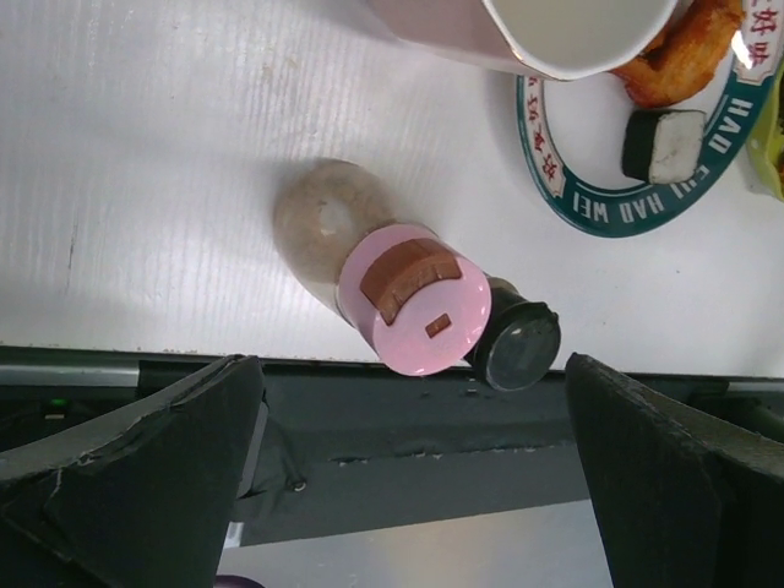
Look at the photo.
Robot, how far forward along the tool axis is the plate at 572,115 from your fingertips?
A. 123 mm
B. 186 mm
B. 186 mm
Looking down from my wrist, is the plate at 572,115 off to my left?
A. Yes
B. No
B. No
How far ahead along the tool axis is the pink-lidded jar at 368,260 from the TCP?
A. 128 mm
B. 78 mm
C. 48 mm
C. 48 mm
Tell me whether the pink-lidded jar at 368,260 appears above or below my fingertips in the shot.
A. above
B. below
A. above
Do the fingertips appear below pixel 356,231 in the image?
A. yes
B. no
A. yes
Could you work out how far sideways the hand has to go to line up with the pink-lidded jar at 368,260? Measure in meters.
left 0.015 m
